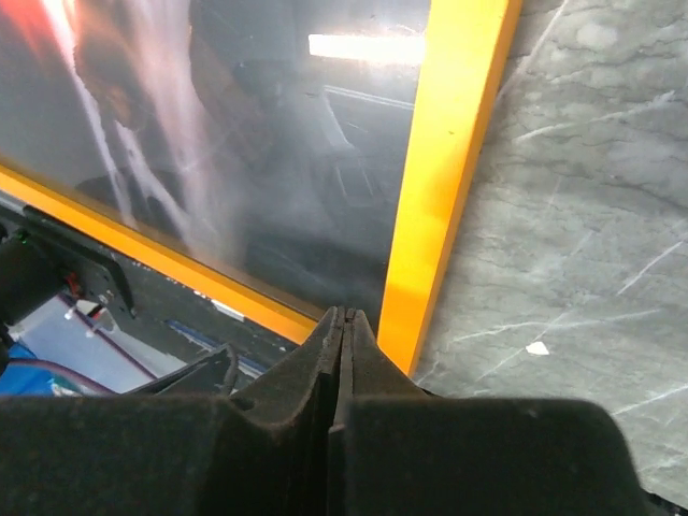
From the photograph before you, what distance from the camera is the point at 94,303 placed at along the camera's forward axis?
485 millimetres

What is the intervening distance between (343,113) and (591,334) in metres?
0.135

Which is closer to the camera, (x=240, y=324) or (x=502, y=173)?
(x=502, y=173)

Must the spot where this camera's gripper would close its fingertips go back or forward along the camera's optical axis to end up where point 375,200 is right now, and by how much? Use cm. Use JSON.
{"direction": "forward", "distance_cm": 4.8}

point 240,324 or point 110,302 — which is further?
point 110,302

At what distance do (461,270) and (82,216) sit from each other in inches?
10.43

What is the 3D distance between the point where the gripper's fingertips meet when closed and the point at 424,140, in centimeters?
6.4

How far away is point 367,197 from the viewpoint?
0.651 feet

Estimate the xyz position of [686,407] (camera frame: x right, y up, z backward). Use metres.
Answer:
(0.142, -0.062, -0.185)

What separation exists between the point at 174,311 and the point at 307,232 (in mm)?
208

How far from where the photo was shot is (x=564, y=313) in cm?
18.8

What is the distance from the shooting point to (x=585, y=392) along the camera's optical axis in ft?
0.690

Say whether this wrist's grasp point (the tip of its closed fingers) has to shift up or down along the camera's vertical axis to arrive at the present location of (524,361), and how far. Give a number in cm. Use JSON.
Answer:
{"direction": "down", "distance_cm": 3.1}

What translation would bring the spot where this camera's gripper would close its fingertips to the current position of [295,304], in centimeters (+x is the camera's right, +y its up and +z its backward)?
(-2.9, -0.9, -12.2)

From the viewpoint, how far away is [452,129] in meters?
0.149

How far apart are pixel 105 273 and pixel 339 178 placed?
277mm

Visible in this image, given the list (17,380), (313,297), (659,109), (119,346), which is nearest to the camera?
(659,109)

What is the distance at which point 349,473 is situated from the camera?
31 millimetres

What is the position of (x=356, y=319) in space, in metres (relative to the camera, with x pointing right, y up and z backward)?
(0.003, -0.017, -0.126)

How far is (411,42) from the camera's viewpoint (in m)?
0.151

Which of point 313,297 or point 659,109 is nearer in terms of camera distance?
point 659,109

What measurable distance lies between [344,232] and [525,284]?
8.3 centimetres

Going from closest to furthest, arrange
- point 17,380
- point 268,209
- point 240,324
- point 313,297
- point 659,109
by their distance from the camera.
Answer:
point 659,109
point 268,209
point 313,297
point 240,324
point 17,380

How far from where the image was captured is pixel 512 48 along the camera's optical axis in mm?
138

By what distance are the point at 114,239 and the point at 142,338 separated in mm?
172

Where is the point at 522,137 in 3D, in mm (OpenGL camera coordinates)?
(60, 40, -152)

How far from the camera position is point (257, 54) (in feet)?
0.590
